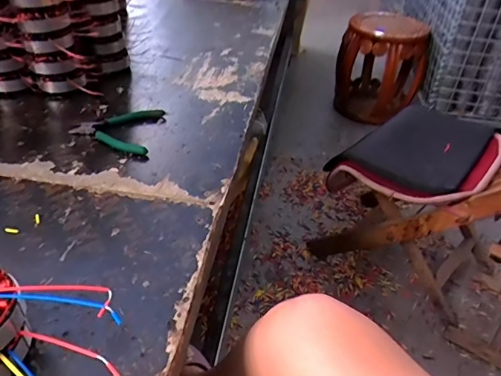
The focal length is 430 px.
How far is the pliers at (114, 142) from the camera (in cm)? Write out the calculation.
Opposite edges: (69, 130), (146, 156)
Physical size across the line of sight: about 13.1 cm
Apparent size = sqrt((146 - 69)^2 + (156 - 130)^2) = 81 px
Distance from the camera = focal length * physical size / apparent size = 430 * 13.1 / 81 = 69.5 cm
